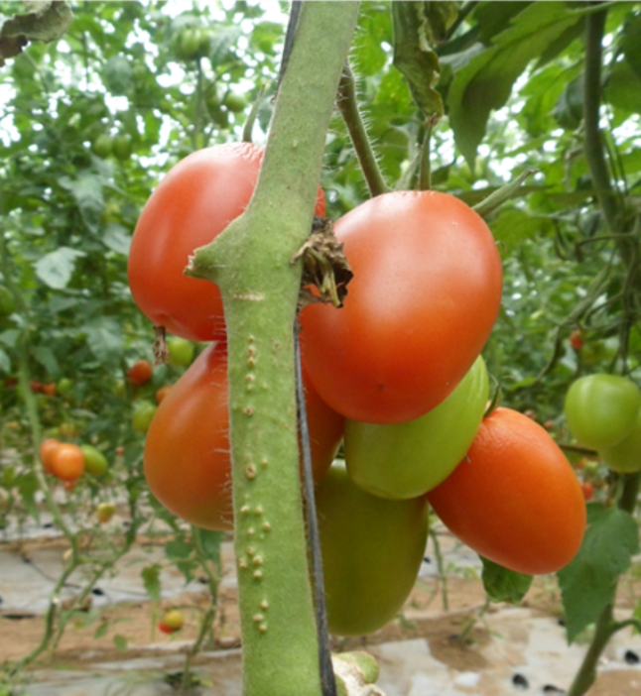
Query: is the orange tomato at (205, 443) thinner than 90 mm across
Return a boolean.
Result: True
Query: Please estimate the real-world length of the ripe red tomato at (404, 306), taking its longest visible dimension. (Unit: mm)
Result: About 64 mm.
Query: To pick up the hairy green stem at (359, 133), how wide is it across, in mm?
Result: About 5 mm.
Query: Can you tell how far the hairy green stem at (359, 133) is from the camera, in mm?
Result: About 313 mm.
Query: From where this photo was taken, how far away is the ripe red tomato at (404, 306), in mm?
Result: About 274 mm.
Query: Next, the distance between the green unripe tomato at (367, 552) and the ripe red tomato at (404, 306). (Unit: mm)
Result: About 106 mm.
